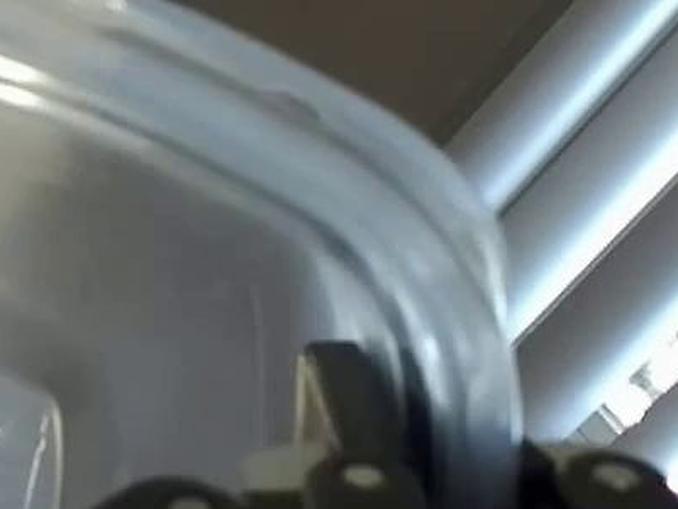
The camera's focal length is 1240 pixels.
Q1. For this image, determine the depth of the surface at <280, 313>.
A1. The surface at <280, 313> lies at roughly 188 mm from the camera.

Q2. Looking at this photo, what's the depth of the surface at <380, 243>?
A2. In this image, the depth of the surface at <380, 243> is roughly 163 mm.

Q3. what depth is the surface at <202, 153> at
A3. The z-distance from the camera to the surface at <202, 153> is 161 mm.

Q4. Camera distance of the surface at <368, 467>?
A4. From where the picture was taken, the surface at <368, 467> is about 132 mm away.

